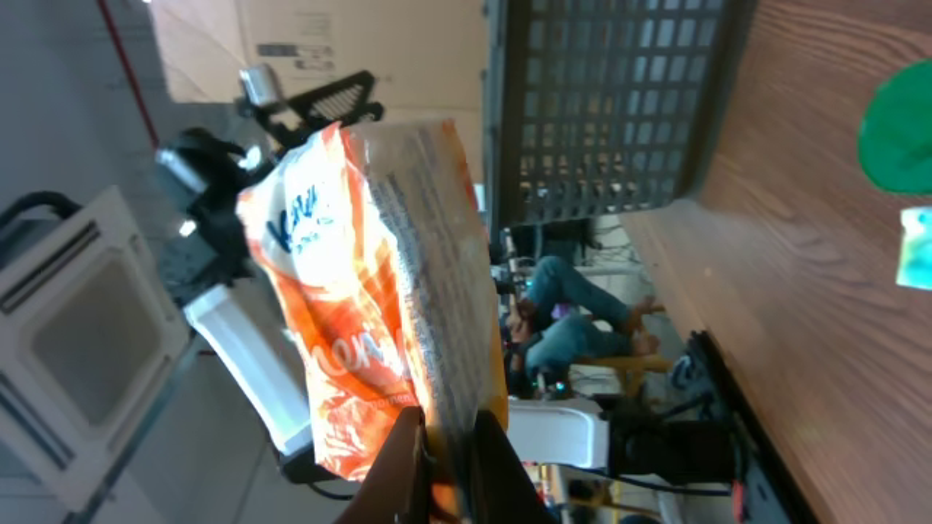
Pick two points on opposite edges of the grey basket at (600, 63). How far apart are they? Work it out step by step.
Physical span ≈ 26.1 cm
Edges: (484, 115), (701, 115)
Span in pixels = 701 - 484 = 217 px
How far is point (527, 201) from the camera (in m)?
0.595
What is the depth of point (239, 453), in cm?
396.8
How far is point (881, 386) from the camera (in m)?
0.343
